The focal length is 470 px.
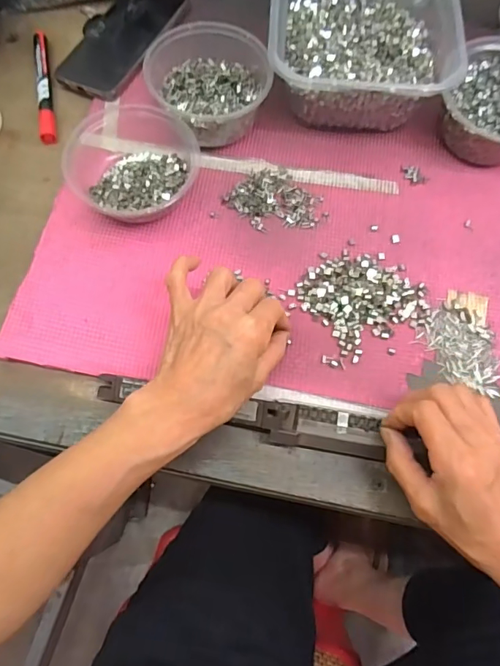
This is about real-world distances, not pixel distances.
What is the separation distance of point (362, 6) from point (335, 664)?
2.354 feet

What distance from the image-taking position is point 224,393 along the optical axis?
31.5cm

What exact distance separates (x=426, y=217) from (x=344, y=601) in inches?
24.35

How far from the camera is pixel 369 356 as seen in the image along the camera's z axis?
0.391 meters

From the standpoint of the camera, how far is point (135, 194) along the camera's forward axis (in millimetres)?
413

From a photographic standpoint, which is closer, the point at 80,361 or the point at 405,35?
the point at 80,361

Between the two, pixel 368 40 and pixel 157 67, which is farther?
pixel 368 40

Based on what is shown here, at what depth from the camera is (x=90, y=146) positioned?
1.505ft

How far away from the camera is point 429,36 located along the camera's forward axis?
46.1 cm

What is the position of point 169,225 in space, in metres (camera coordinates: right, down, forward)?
(-0.074, -0.100, 0.434)

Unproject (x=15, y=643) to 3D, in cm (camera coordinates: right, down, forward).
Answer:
(-44.8, 59.5, 89.9)

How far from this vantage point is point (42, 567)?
28.8cm

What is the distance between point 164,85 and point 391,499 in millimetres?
424

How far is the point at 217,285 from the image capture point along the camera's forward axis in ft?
1.136

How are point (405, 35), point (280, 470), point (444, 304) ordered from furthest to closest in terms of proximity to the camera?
point (405, 35) > point (444, 304) > point (280, 470)

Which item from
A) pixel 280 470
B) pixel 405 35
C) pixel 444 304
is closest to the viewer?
pixel 280 470

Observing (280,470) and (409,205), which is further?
(409,205)

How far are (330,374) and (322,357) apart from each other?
0.050 feet

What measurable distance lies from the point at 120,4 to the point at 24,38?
4.59 inches

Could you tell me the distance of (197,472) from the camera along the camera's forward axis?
0.368m

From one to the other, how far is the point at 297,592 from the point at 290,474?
24.3cm

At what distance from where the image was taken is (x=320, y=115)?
1.477ft

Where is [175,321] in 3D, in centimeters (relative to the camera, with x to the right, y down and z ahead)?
(-5.3, -0.8, 33.8)
